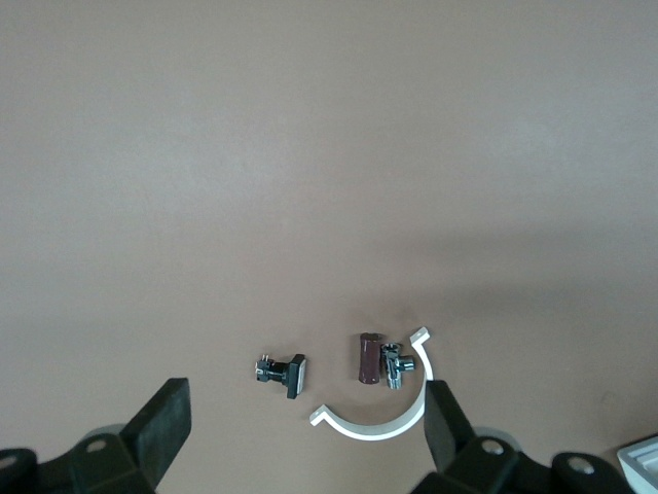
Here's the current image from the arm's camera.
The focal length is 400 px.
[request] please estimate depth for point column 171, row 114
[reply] Approximately 49.9 centimeters.
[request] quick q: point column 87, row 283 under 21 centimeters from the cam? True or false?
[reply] False.
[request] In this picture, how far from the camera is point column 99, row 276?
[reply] Approximately 52.8 centimeters.
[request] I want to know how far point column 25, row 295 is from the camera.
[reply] Approximately 53.3 centimeters.
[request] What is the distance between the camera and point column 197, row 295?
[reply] Approximately 53.1 centimeters.
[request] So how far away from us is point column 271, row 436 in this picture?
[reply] Approximately 55.7 centimeters.
